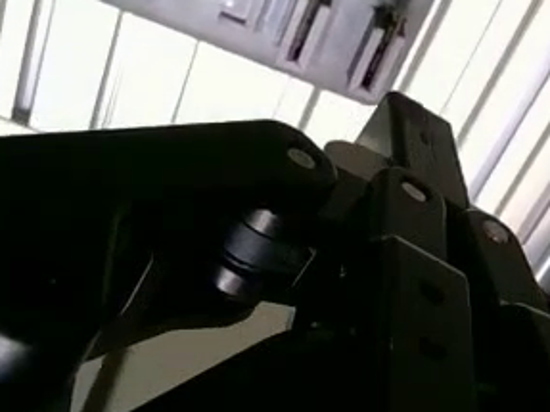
If I'm looking through this camera, how far away is the spot at pixel <242, 12>? Answer in a sentence.
It's about 35.1 cm away.
I want to know how far the spot at pixel <432, 60> is from the camera. Answer in a sentence.
The spot at pixel <432, 60> sits about 36.6 cm away.
Is the spot at pixel <73, 37> farther from the camera than the spot at pixel <393, 225>, or is it the other way around? Answer in a sentence.
The spot at pixel <73, 37> is farther.
Quick one: the spot at pixel <416, 342> or the spot at pixel <290, 22>, which is farther out from the camera? Answer in a sentence.
I'd go with the spot at pixel <290, 22>.
